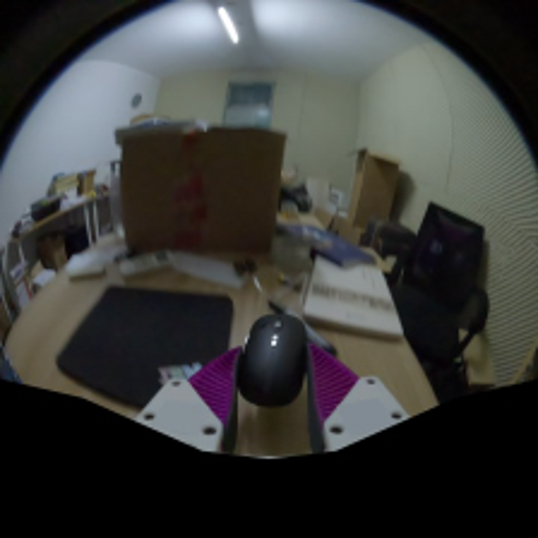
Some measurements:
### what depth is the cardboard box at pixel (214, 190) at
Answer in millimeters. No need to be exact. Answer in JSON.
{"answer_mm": 442}

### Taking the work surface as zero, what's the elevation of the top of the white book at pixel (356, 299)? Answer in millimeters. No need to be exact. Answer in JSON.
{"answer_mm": 18}

